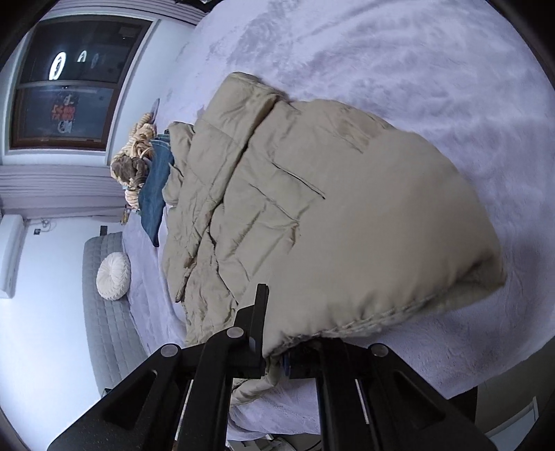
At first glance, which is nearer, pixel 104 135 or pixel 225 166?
pixel 225 166

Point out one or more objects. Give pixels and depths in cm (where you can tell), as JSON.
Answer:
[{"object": "round cushion", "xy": [113, 275], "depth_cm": 118.5}, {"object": "coat", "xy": [312, 215]}]

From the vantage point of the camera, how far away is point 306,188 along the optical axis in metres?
0.20

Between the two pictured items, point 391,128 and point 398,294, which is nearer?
point 398,294

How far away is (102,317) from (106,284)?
0.842 ft

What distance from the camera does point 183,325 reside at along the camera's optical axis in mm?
544

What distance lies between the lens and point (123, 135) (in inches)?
57.75

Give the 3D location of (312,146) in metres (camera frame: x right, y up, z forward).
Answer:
(0.041, 0.089, 0.196)

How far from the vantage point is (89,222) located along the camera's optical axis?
5.779 ft

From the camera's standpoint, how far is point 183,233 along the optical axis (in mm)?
451

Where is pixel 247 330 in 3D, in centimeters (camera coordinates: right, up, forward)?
(-1.0, -3.9, 8.4)

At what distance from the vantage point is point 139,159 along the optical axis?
83.0cm

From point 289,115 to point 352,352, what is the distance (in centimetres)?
24.7

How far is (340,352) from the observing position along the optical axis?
0.07 m

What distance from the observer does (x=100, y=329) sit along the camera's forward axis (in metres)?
1.04

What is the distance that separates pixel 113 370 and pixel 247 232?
1.46 meters

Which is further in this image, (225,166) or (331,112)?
(225,166)

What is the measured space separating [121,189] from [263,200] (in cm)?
219.4
